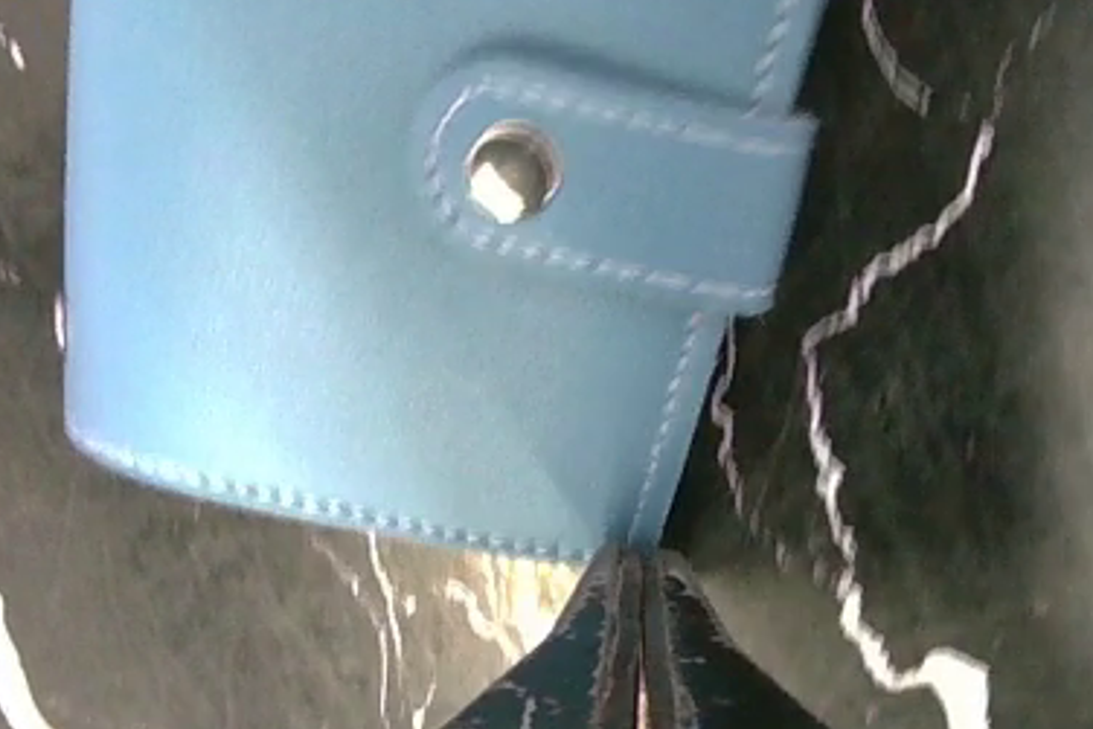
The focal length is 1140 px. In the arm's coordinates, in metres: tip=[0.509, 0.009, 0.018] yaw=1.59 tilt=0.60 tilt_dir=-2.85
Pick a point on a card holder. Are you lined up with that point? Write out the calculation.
Card holder: at (449, 1)
Where the gripper would land if lowered vertically: (653, 559)
Error right in the image ≈ -0.017 m
Error up in the image ≈ 0.070 m
Image right, in the arm's axes = (cos(yaw), sin(yaw)) = (cos(1.59), sin(1.59)) = (-0.019, 1.000)
Image up, in the arm's axes = (-sin(yaw), cos(yaw)) = (-1.000, -0.019)
Move = error right · image right + error up · image up = -0.017 · (-0.019, 1.000) + 0.070 · (-1.000, -0.019) = (-0.070, -0.018) m
Goal = tip + move = (0.509, 0.009) + (-0.070, -0.018) = (0.439, -0.009) m
Length of the move = √((-0.070)² + (-0.018)²) = 0.072 m
Lined up (within 0.02 m)? 0.072 ≥ 0.02, so no
